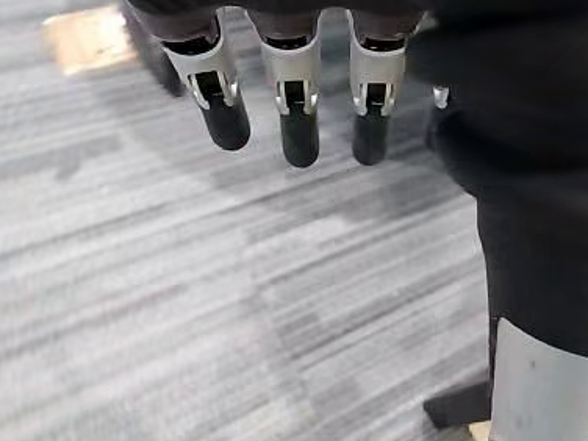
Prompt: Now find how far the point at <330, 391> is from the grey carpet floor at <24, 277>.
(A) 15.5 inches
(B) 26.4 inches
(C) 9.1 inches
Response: (A)

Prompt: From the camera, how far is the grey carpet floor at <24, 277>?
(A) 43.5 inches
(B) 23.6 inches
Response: (B)

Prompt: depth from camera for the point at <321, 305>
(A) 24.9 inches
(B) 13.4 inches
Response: (A)

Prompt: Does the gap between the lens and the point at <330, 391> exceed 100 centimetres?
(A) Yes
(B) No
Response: (B)

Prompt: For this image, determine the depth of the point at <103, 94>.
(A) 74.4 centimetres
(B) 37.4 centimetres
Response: (A)

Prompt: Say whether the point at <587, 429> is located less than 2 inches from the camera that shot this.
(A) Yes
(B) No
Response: (B)

